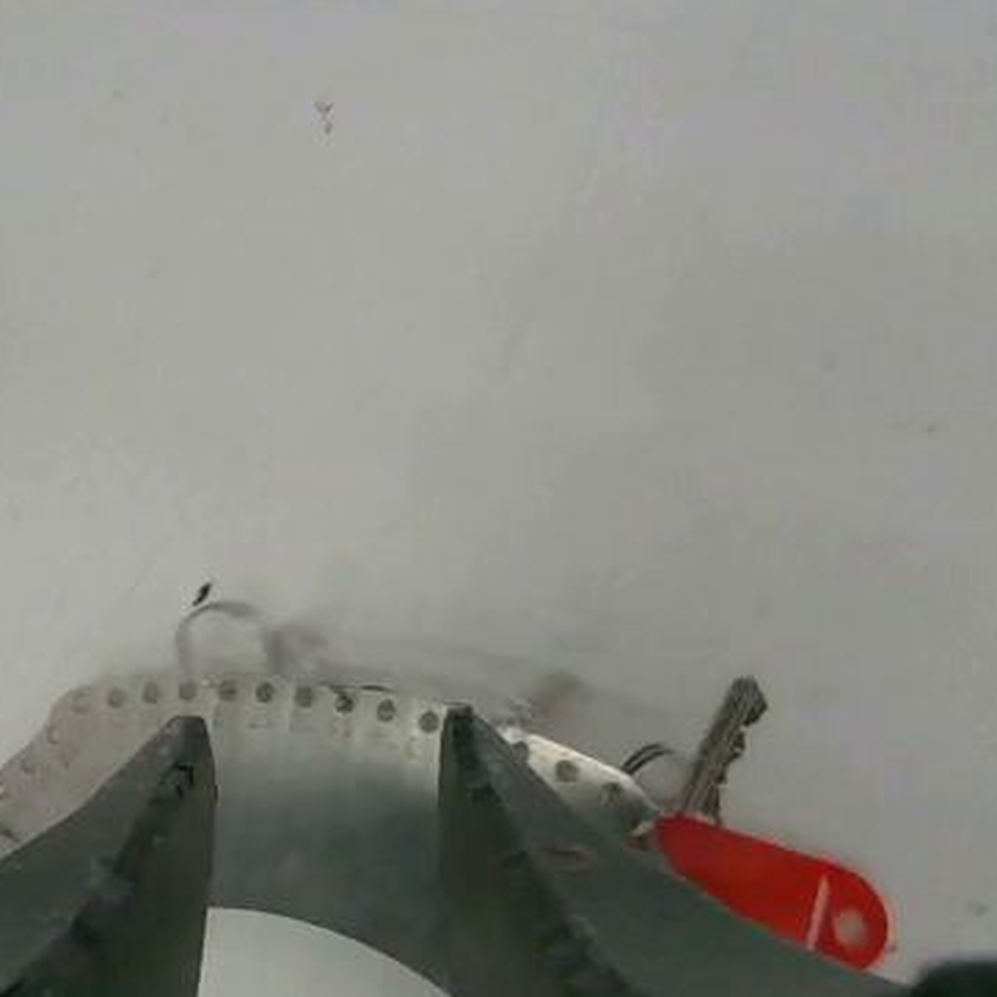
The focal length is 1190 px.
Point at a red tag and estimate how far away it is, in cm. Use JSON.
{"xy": [783, 888], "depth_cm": 20.2}
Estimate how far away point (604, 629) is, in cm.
24.2
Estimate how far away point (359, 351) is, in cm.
28.4
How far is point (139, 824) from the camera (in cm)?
10.3
